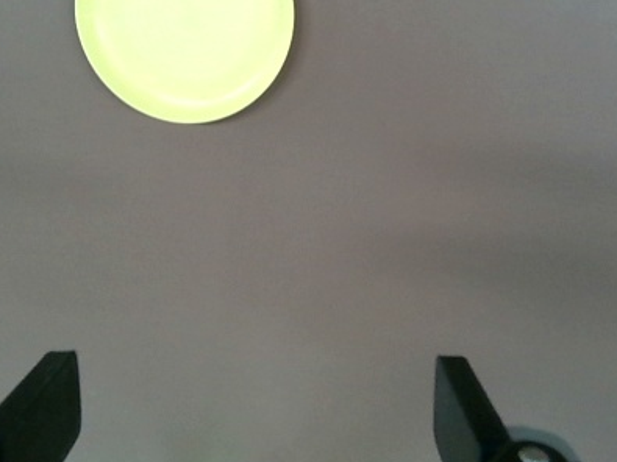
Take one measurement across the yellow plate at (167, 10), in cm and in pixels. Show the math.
True span ≈ 18.1 cm
Edge pixels: (75, 10), (292, 10)
Span in pixels = 292 - 75 = 217 px
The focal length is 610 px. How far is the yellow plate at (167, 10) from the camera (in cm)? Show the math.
Distance from the camera = focal length * true span / span in pixels = 610 * 18.1 / 217 = 50.9 cm
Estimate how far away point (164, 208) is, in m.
0.552
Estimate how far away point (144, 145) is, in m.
0.539
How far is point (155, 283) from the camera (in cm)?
57.0
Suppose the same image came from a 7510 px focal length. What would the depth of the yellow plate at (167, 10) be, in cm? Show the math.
Distance from the camera = focal length * true span / span in pixels = 7510 * 18.1 / 217 = 626.4 cm
